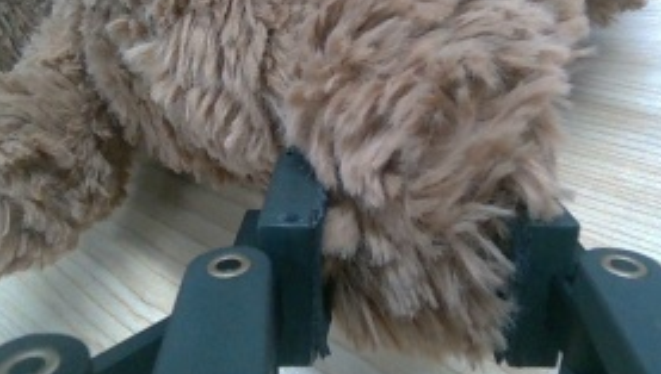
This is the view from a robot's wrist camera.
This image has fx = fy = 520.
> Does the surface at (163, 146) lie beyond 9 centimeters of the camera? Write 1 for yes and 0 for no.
1
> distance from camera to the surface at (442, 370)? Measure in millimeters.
131 millimeters
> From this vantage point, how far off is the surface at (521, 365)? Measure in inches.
3.2 inches
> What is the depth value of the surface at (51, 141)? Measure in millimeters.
136 millimeters
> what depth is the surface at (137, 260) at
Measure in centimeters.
19.1 centimeters
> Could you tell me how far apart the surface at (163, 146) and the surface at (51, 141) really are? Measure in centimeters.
2.8 centimeters
